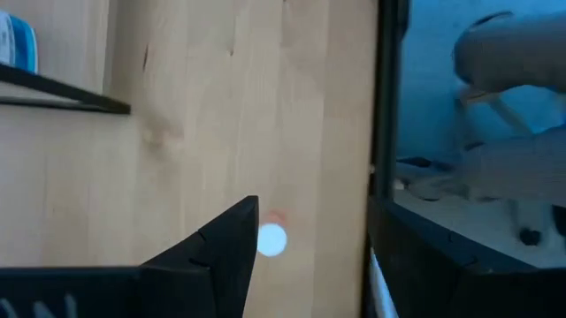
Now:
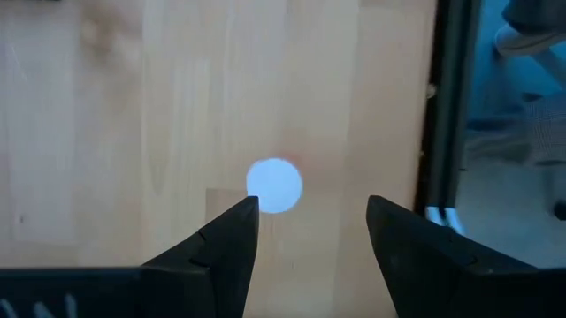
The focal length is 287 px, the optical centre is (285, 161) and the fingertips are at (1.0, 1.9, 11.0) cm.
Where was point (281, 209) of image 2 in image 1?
[273, 254]
